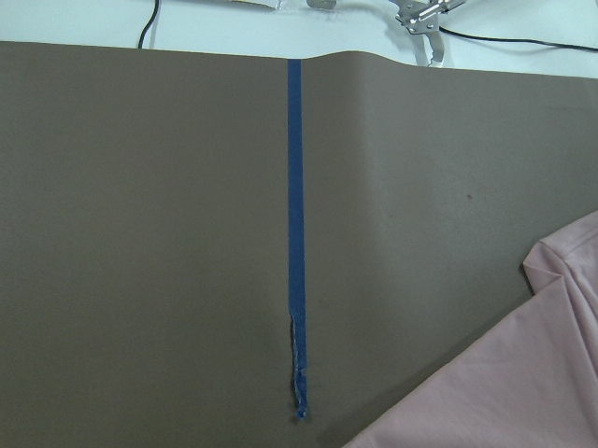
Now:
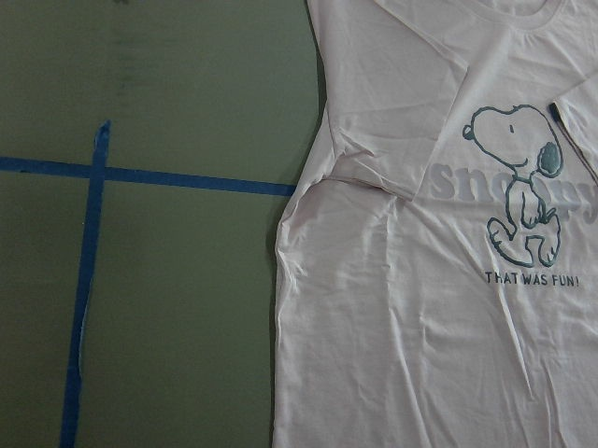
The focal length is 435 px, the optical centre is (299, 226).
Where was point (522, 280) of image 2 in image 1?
out of view
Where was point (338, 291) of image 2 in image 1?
out of view
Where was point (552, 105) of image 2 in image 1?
out of view
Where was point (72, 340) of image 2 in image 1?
out of view
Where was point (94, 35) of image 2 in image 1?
out of view
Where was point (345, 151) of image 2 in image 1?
out of view
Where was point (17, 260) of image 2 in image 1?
out of view
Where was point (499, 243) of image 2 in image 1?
out of view
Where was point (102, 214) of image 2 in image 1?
out of view
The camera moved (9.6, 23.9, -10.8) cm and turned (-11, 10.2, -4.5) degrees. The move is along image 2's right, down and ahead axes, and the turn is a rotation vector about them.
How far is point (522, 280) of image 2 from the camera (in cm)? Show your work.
Same point in image 1: out of view, so can't triangulate
Depth: about 40.7 cm
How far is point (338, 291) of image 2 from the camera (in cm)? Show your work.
Same point in image 1: out of view, so can't triangulate
Depth: about 35.4 cm
